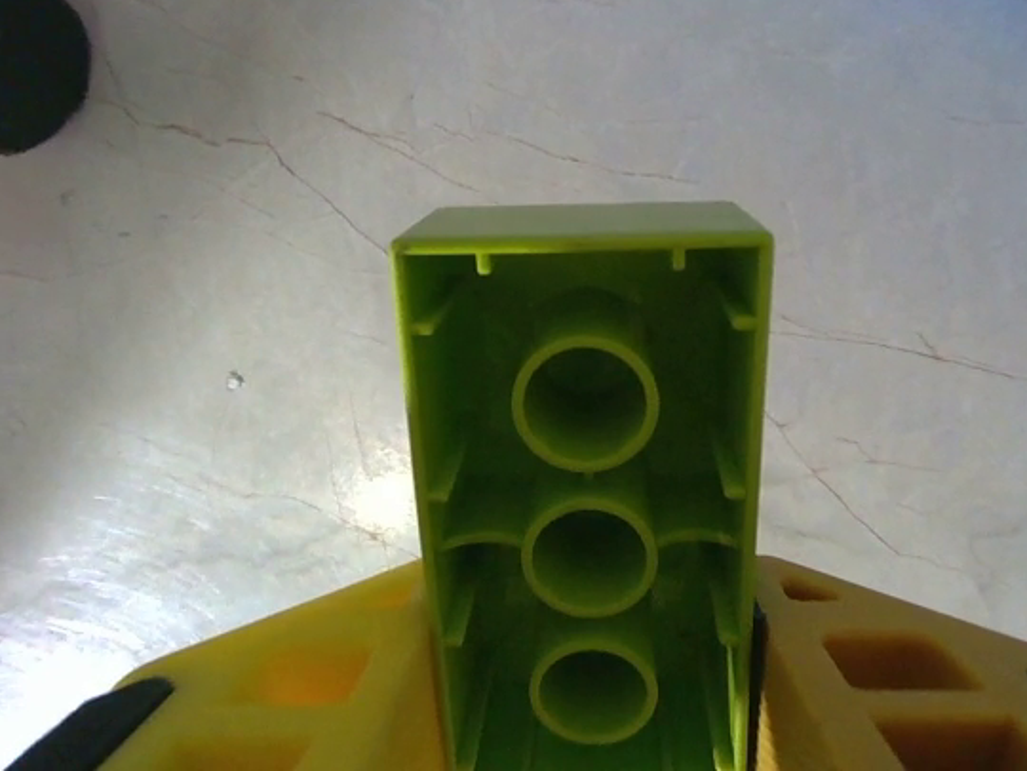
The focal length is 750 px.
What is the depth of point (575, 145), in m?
0.172
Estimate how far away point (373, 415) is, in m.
0.190
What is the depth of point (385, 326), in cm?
18.5
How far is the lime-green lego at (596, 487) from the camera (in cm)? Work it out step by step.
Real size ≈ 3.2 cm
Endpoints: (417, 487), (757, 487)
Size in the image = 757 − 417 = 340 px
Depth = focal length × real size / size in the image = 750 × 3.2 / 340 = 7.1 cm
